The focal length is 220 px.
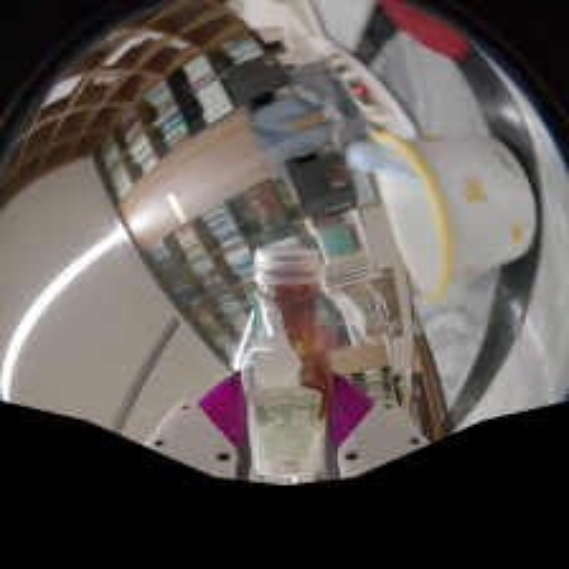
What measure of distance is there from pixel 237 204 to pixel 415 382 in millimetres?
1994

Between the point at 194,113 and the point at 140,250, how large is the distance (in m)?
1.842

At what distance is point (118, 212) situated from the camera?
215.9 centimetres

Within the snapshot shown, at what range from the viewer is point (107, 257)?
6.844 feet

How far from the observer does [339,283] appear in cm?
59.9

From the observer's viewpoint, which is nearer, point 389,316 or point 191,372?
point 389,316

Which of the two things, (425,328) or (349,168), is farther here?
(425,328)

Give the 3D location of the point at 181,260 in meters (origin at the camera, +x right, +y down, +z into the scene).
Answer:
(-1.233, -0.280, 2.449)

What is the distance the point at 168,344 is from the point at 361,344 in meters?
2.643

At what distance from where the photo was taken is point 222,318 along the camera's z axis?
2.887 m

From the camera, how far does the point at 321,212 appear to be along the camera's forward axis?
15.09 inches

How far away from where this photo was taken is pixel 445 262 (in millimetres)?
73

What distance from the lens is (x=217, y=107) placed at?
1449 mm

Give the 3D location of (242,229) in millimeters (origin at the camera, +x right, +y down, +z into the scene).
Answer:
(-420, -536, 2142)

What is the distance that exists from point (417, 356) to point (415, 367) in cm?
6.4

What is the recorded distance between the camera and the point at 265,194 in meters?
1.908

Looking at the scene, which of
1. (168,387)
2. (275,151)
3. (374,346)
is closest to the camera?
(275,151)

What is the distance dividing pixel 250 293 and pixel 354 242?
130.3cm

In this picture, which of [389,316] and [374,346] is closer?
[389,316]

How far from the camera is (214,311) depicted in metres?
2.831

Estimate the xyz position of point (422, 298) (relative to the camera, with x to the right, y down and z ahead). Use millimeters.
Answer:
(301, 32, 417)

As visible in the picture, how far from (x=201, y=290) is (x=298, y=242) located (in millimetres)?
1373

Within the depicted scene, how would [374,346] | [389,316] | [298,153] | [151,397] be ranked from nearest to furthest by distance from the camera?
[298,153] < [389,316] < [151,397] < [374,346]
